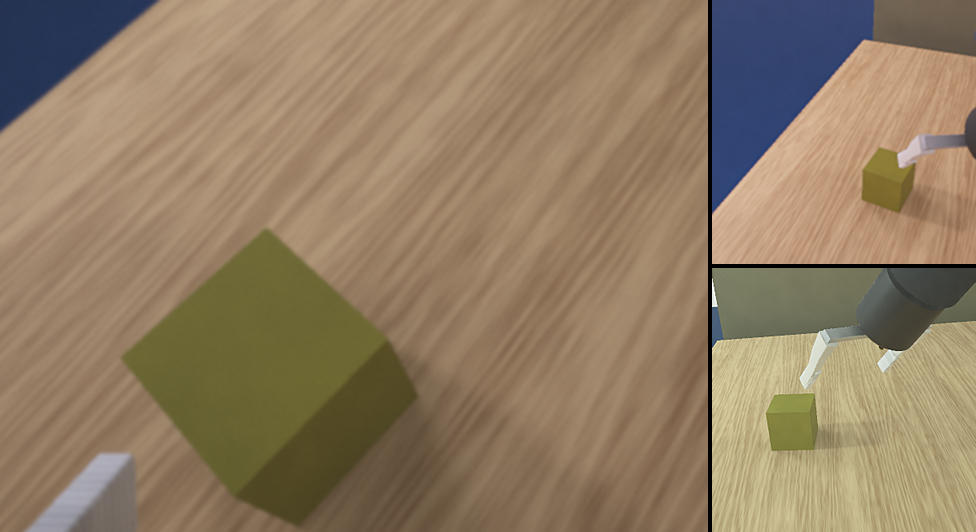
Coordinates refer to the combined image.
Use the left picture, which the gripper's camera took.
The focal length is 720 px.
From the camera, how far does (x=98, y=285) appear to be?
25.4 cm

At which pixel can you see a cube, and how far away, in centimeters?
[273, 378], 17.3 centimeters

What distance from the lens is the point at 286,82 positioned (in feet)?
0.91

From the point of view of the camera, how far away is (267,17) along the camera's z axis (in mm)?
295

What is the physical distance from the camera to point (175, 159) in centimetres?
27.1

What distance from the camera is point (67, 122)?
0.958ft

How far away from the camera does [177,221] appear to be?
10.16 inches

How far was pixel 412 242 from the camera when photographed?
9.16 inches

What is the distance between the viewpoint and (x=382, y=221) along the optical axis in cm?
23.9
